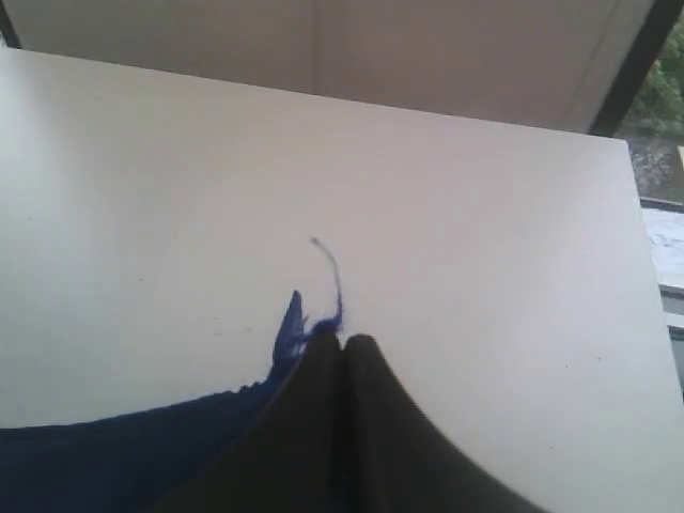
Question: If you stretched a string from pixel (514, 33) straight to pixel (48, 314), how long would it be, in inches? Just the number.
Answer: 29.8

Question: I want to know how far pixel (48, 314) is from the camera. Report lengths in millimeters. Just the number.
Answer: 556

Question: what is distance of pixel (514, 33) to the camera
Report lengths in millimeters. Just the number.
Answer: 835

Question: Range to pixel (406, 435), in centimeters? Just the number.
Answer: 7.7

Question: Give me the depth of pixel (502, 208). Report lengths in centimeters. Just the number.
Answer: 66.8

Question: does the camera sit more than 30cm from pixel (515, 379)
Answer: Yes.

